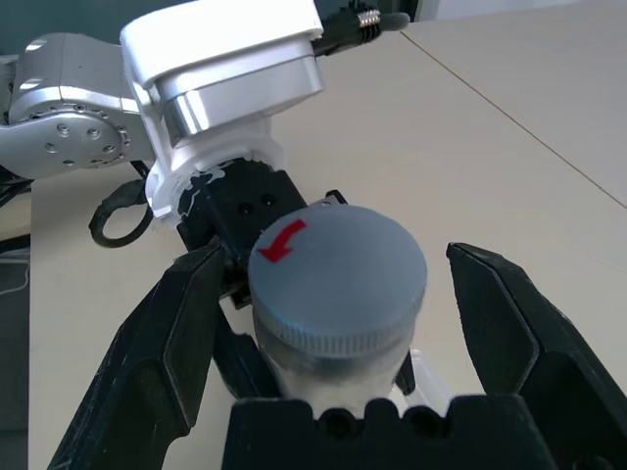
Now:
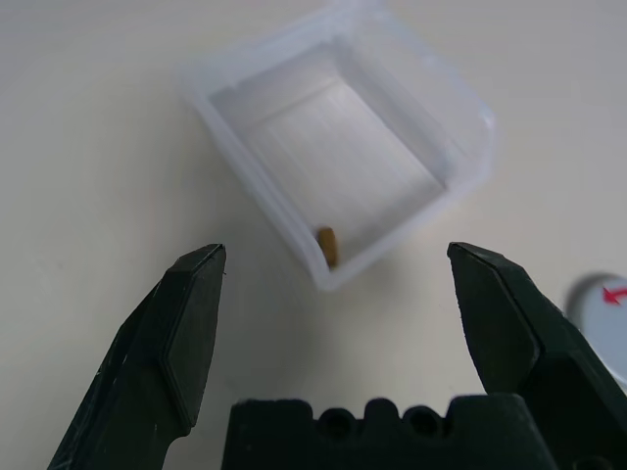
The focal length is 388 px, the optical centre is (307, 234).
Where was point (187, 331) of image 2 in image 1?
on the gripper
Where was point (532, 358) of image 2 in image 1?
on the gripper
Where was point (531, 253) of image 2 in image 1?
out of view
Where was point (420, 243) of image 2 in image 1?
out of view
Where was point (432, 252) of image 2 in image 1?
out of view
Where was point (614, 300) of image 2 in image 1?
out of view
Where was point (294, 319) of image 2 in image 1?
out of view
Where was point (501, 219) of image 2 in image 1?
out of view
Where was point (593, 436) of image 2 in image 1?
on the gripper
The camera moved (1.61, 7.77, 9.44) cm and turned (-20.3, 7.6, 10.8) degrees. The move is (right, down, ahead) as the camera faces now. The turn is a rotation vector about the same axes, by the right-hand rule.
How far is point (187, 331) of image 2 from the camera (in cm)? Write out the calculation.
In image 1: it moves with the camera, so can't triangulate
Estimated depth ≈ 9.0 cm
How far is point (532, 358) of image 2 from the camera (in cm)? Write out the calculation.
In image 1: it moves with the camera, so can't triangulate
Estimated depth ≈ 7.8 cm
